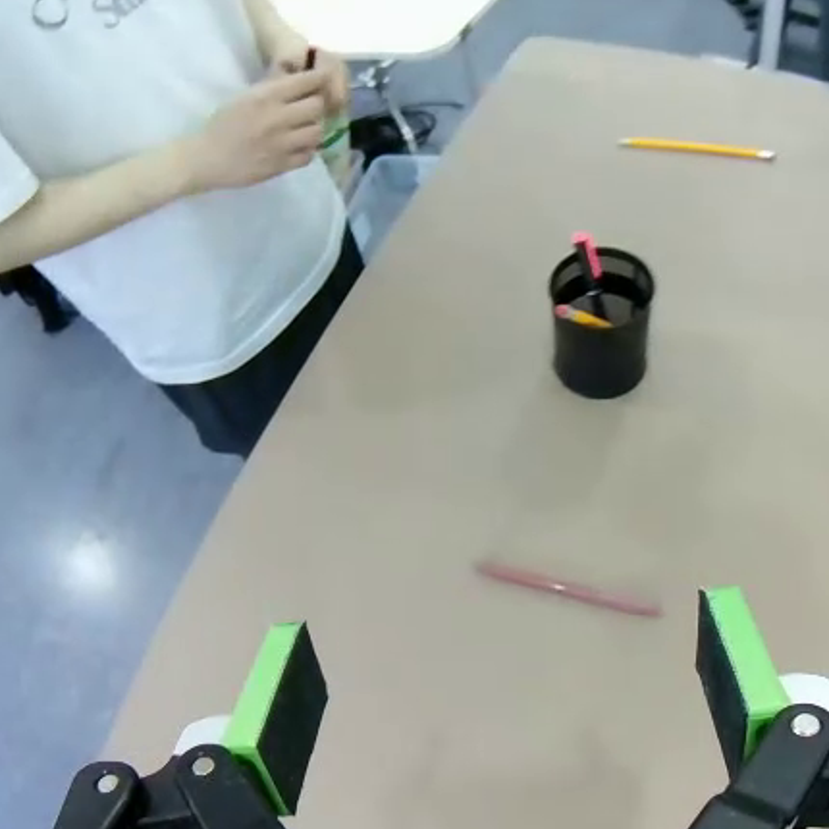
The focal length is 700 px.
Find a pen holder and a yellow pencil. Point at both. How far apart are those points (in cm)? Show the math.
Pen holder: at (598, 361), depth ≈ 54.8 cm
Yellow pencil: at (629, 143), depth ≈ 75.4 cm
Gap across the image ≈ 28.4 cm
Depth gap = 75.4 − 54.8 = 20.6 cm
Total distance = √(gap across the image² + depth gap²) = √(28.4² + 20.6²) = 35.1 cm
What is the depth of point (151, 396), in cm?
186.0
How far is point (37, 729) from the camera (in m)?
1.394
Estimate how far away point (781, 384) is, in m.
0.581
